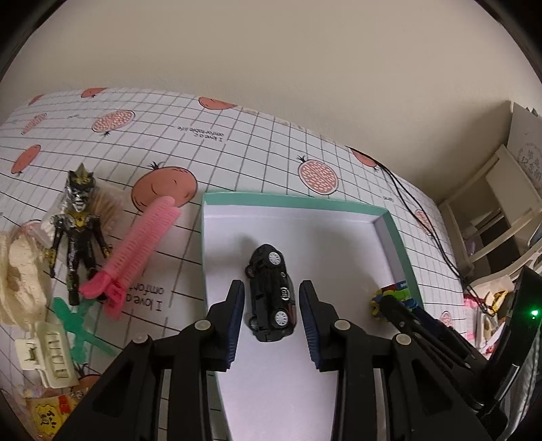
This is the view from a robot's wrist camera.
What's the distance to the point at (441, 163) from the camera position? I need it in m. 0.378 m.
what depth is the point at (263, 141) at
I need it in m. 0.276 m.
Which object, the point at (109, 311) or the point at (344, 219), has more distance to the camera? The point at (344, 219).
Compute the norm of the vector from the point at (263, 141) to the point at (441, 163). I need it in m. 0.465 m.
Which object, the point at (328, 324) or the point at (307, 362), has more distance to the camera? The point at (307, 362).
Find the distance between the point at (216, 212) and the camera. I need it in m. 0.184 m.
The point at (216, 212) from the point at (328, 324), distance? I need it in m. 0.141 m.
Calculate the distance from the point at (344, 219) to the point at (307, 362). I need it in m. 0.166 m.
